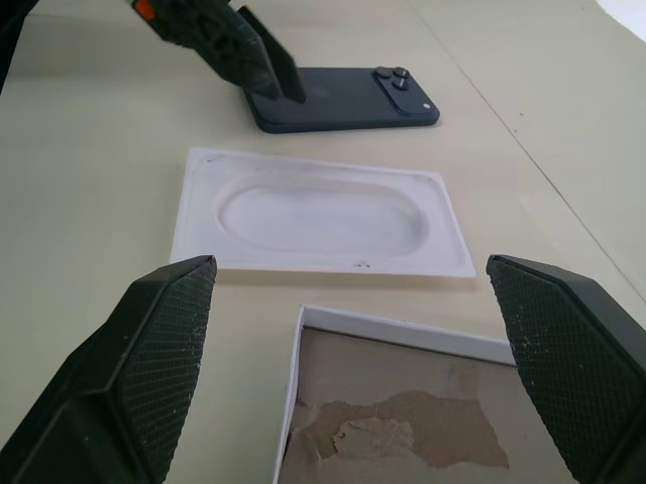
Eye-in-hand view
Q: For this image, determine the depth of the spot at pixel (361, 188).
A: Maybe 27.4 cm.
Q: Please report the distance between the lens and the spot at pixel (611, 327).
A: Around 6.3 cm.
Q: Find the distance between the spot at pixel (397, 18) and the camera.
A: It's roughly 48.3 cm from the lens.
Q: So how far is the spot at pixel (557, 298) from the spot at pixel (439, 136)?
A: Approximately 28.7 cm.
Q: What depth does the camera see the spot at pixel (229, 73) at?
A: Looks like 24.6 cm.
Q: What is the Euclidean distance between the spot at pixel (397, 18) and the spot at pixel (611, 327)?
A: About 51.1 cm.
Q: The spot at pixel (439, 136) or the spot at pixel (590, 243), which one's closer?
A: Looks like the spot at pixel (590, 243).
